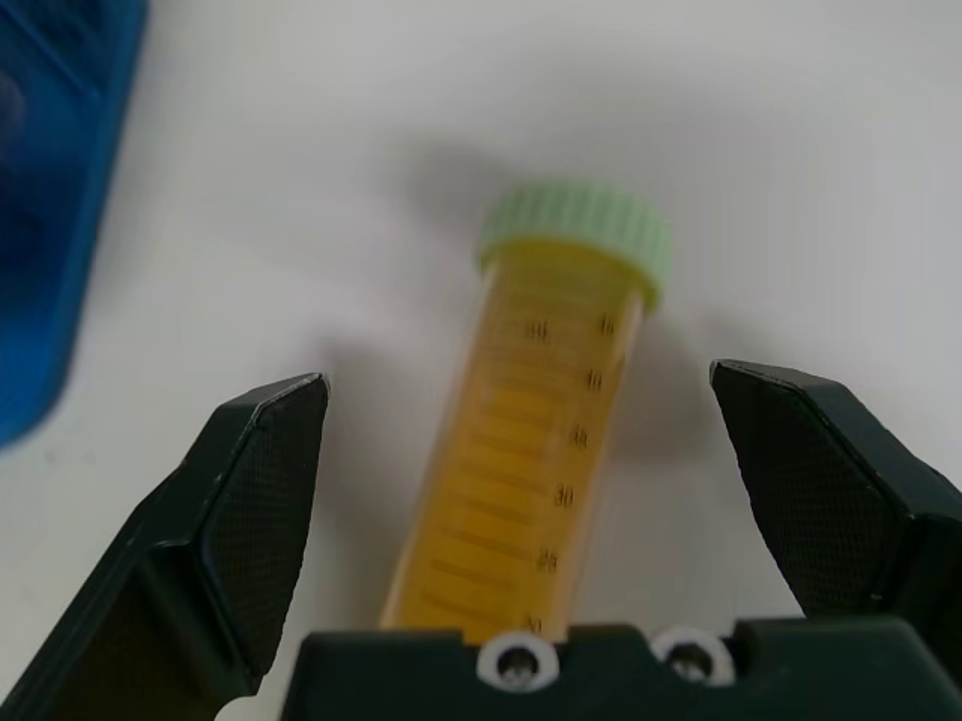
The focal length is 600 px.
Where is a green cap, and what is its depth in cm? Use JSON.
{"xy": [595, 217], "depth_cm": 9.8}
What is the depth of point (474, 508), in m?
0.089
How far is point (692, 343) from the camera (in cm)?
11.3
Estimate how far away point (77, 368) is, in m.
0.121
